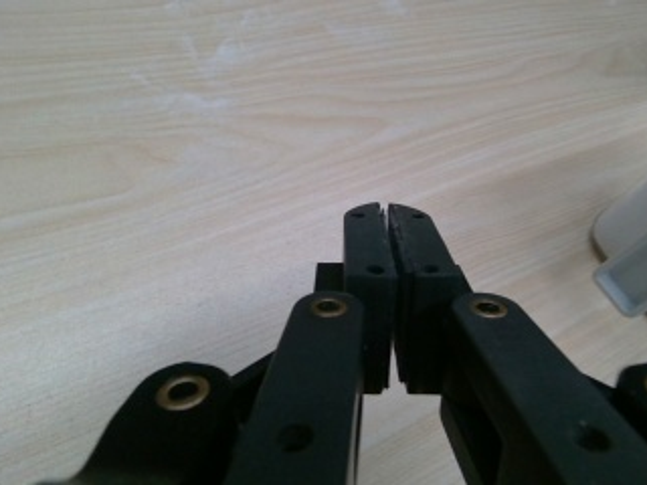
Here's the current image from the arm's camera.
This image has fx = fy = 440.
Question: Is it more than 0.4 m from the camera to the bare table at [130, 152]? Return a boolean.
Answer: false

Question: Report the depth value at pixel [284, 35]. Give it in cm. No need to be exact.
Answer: I'd estimate 25 cm.

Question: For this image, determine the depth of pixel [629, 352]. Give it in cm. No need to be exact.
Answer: Its depth is about 18 cm.

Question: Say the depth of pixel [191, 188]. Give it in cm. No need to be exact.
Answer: The depth is 18 cm.

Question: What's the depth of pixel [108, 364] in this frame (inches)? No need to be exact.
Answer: Roughly 6 in from the viewpoint.

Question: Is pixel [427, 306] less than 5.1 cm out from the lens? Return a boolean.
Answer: false

